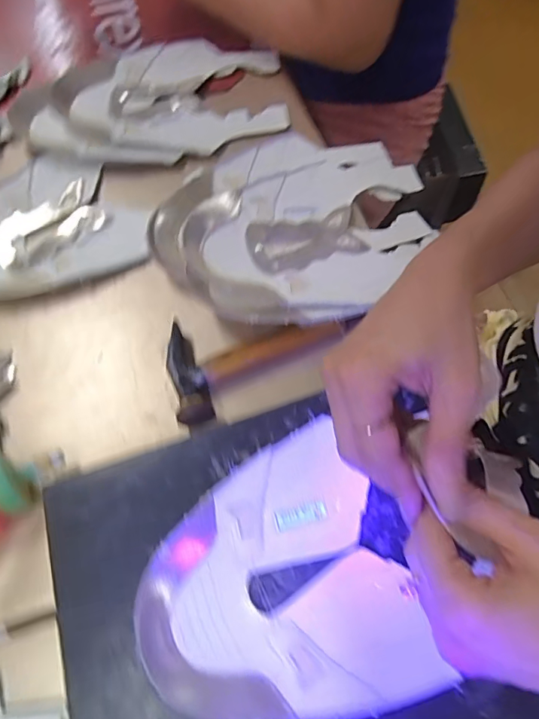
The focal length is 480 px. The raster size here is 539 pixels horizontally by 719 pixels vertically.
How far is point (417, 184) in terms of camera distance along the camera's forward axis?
48.5cm

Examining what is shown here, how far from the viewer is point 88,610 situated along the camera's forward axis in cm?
32.9

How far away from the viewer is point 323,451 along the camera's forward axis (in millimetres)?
352

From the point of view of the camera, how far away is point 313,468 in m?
0.349

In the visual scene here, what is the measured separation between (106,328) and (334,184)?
265mm

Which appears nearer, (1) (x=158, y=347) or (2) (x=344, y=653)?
(2) (x=344, y=653)

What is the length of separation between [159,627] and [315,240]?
0.335m

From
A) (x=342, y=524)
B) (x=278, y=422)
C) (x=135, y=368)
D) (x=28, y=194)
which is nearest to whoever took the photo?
(x=342, y=524)

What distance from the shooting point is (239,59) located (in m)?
0.563

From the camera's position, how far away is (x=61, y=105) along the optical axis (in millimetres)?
543

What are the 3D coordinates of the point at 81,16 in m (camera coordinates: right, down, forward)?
(-0.247, -0.451, 0.632)

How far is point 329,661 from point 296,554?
65 mm

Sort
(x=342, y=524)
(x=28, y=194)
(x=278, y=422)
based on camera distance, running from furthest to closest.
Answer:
(x=28, y=194) > (x=278, y=422) > (x=342, y=524)

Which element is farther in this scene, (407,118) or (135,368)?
(407,118)

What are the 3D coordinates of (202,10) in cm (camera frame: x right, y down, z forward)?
(-7.5, -39.7, 54.3)

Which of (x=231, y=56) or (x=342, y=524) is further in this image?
(x=231, y=56)

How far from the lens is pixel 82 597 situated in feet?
1.093

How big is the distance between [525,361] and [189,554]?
0.290 m

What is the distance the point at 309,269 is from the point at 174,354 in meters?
0.143

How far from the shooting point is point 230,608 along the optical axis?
1.038 ft

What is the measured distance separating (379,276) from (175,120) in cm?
29.2

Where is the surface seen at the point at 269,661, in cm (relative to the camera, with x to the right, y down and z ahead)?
(0.0, 18.9, 30.2)

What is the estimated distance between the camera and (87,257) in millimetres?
460
